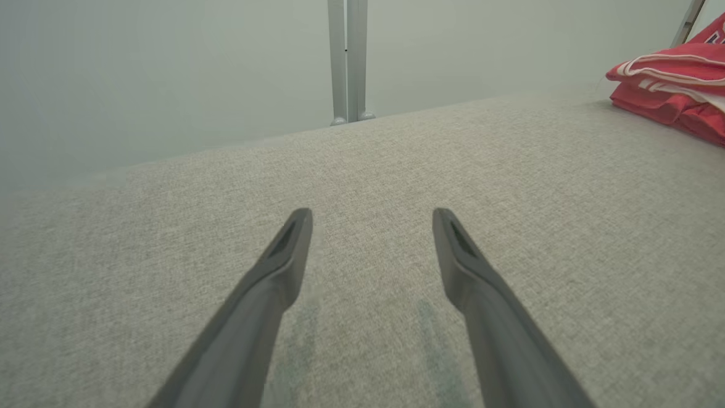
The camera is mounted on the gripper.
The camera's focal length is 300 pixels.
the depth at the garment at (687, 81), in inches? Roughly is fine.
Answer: 11 inches
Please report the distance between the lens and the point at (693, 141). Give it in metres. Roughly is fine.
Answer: 0.27 metres
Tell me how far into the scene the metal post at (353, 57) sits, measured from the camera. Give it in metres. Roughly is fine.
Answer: 0.58 metres
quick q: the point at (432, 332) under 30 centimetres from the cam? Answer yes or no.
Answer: yes
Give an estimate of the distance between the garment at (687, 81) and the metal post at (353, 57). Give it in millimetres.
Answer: 480 millimetres
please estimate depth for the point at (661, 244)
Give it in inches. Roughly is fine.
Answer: 6 inches
